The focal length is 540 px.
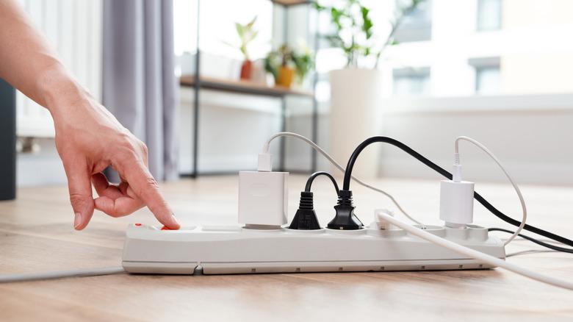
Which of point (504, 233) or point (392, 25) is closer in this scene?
point (504, 233)

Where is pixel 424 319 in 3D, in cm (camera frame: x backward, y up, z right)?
(-49, -15, 13)

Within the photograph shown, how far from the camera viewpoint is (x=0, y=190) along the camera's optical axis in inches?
59.8

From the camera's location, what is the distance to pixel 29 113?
2.04 meters

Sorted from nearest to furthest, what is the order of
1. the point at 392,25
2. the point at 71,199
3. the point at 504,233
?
the point at 71,199 → the point at 504,233 → the point at 392,25

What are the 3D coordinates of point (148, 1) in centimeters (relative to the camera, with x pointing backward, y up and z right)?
(-238, 70, -61)

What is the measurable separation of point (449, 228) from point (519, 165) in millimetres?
2699

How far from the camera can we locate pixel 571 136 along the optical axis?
9.78 ft

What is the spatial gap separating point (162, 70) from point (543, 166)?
7.06 ft

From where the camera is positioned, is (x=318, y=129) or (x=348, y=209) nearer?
(x=348, y=209)

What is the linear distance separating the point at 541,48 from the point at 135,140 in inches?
124

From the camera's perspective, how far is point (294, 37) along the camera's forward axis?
387 cm

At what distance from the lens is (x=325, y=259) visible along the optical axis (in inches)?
25.3

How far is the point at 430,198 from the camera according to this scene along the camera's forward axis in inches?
76.1

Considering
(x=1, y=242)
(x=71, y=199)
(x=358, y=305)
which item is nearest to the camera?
(x=358, y=305)

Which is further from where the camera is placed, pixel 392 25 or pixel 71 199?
pixel 392 25

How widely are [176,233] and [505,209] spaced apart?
49.5 inches

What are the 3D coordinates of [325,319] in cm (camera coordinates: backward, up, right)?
(-49, -14, 3)

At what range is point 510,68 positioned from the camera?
132 inches

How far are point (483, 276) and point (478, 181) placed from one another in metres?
2.53

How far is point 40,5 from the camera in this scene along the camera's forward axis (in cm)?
207

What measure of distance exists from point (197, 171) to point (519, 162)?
187 centimetres

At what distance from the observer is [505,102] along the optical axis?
314cm
